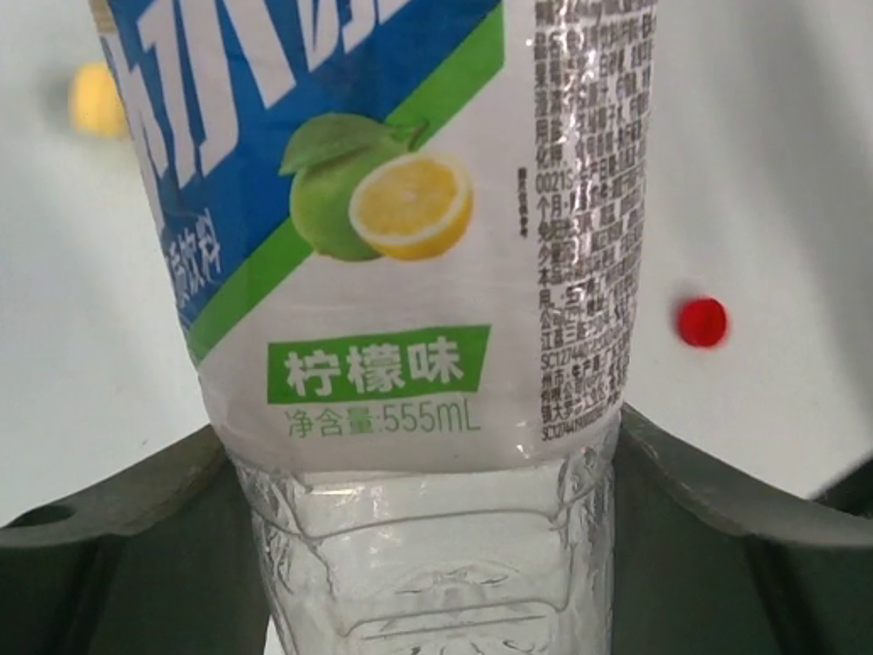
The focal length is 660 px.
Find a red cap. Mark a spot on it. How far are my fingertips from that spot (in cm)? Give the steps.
Where the fingertips would meet: pixel (437, 387), depth ≈ 14.9 cm
Red cap: pixel (701, 315), depth ≈ 41.6 cm
Forward = object depth - fingertip depth = 41.6 - 14.9 = 26.7 cm
Right of the fingertips ≈ 16.3 cm
Down from the fingertips ≈ -1.3 cm
Total distance = sqrt(forward^2 + right^2 + down^2) = sqrt(26.7^2 + 16.3^2 + (-1.3)^2) = 31.3 cm
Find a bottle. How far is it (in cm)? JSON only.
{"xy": [384, 95], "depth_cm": 6.3}
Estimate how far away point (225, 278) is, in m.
0.072
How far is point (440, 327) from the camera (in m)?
0.071
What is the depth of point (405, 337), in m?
0.071
